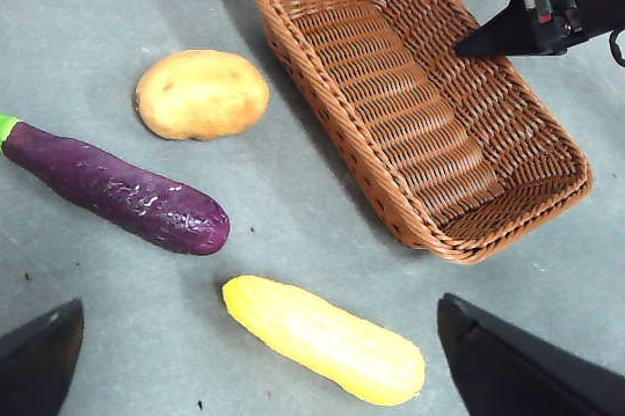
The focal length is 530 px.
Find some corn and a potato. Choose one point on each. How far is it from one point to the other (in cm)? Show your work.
Corn: pixel (322, 340), depth ≈ 30.7 cm
Potato: pixel (201, 94), depth ≈ 35.6 cm
Offset in the image plane ≈ 17.2 cm
Depth offset = 35.6 − 30.7 = 4.9 cm
Distance = √(offset in the image plane² + depth offset²) = √(17.2² + 4.9²) = 17.9 cm
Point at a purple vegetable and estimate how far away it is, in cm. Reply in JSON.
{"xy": [115, 187], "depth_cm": 31.5}
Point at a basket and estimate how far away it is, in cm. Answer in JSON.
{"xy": [311, 79], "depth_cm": 38.3}
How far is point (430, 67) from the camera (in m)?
0.506
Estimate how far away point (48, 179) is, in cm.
32.3
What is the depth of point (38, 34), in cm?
39.7
